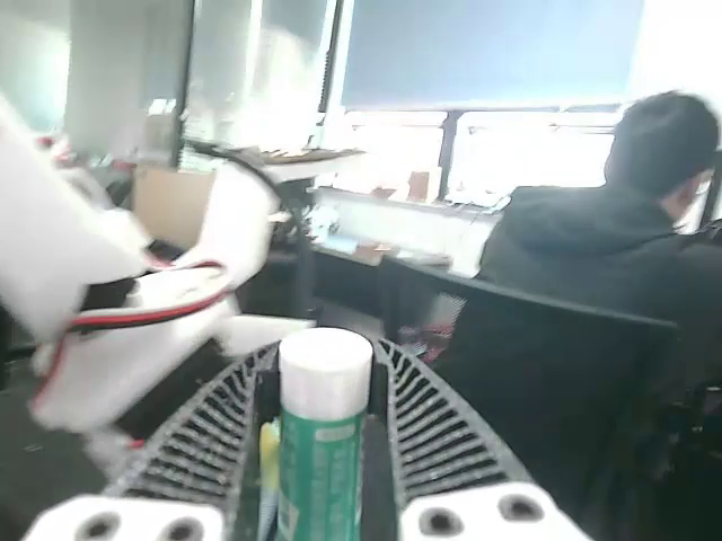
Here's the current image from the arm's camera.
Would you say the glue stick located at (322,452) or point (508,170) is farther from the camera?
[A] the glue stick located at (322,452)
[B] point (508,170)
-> [B]
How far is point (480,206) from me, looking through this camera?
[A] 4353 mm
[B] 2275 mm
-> [B]
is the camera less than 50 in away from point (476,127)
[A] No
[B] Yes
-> [A]
